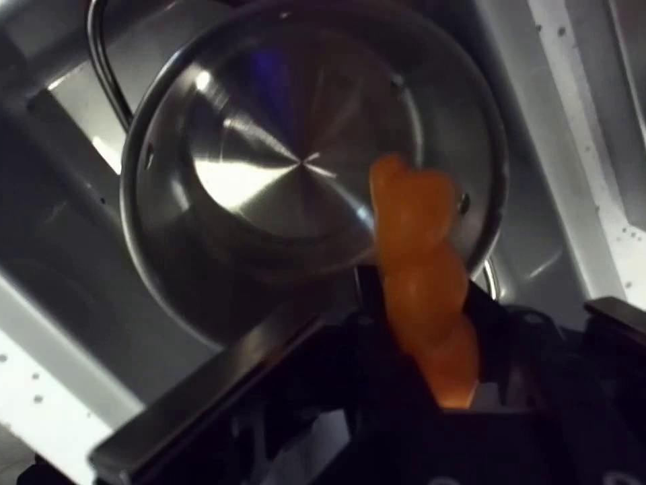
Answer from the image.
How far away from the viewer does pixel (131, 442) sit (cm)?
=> 8.1
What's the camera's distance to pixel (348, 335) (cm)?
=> 11.7
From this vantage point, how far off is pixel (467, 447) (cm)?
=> 7.8
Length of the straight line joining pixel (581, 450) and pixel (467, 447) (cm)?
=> 1.7
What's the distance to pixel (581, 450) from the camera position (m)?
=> 0.074
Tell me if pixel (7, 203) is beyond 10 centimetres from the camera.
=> yes
